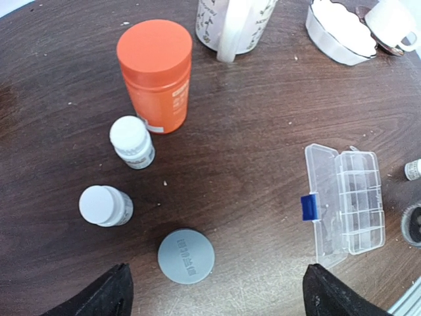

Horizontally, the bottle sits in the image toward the left.
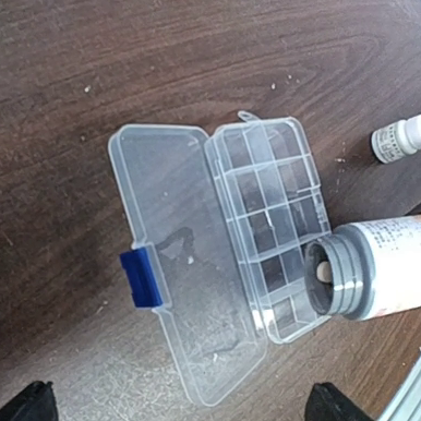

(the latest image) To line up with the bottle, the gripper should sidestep right.
